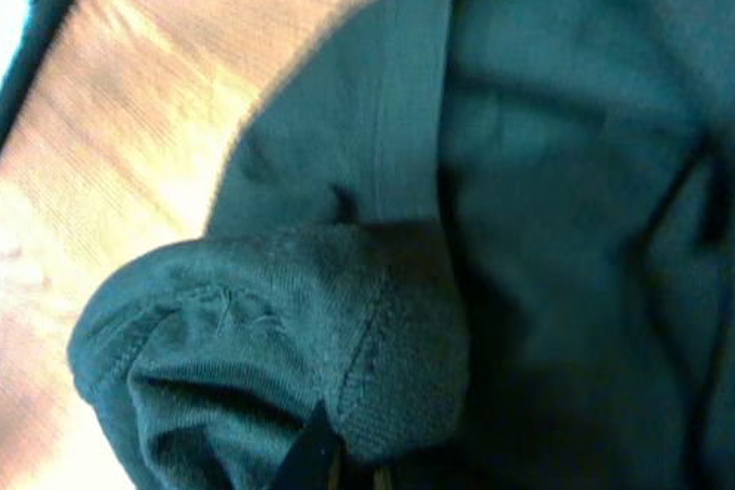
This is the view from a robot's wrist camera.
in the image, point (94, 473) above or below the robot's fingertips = below
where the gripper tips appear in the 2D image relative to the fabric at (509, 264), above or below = below
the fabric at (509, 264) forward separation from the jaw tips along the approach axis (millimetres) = 81
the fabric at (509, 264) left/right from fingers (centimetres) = right 5
